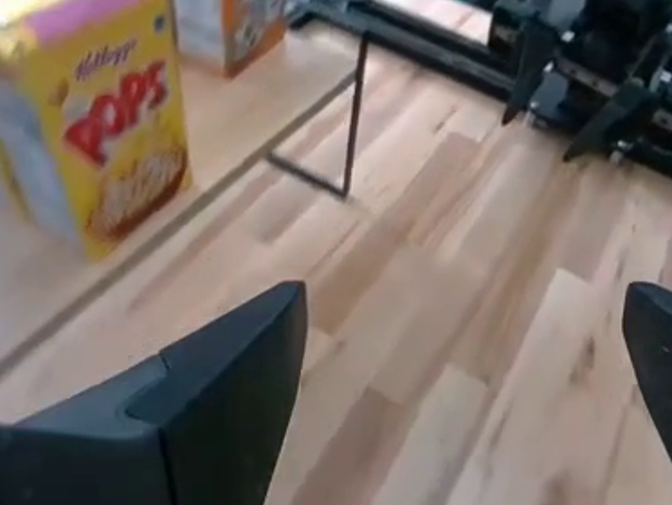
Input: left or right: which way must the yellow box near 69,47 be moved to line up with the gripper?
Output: Right
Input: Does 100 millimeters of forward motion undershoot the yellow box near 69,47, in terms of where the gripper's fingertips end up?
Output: Yes
